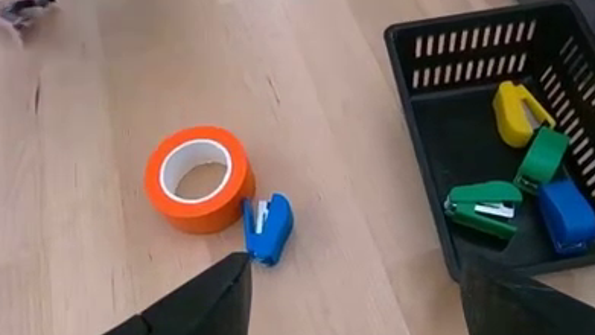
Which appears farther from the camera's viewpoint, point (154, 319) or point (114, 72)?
point (114, 72)

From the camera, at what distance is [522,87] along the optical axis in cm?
29.7

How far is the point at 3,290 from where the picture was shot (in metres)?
0.290

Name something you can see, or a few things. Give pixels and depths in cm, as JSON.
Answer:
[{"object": "small blue stapler", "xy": [267, 230], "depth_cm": 27.2}]

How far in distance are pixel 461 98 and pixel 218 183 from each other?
0.165 m

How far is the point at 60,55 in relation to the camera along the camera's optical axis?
38.0cm

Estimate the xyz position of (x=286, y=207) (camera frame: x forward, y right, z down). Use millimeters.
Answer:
(277, -6, 23)

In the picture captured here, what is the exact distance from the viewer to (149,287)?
0.280 metres

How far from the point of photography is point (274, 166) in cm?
31.0

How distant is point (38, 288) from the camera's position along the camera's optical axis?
0.944ft

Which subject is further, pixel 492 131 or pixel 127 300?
pixel 492 131

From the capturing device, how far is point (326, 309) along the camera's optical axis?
26.2 centimetres

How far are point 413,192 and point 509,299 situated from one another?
210mm

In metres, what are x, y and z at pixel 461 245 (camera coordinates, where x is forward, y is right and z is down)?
(0.270, 0.092, 0.044)

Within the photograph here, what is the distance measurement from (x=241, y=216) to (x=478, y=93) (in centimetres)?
17.1

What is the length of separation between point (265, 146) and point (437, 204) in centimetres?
12.8

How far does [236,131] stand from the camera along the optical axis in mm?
326

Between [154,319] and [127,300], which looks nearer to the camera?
[154,319]
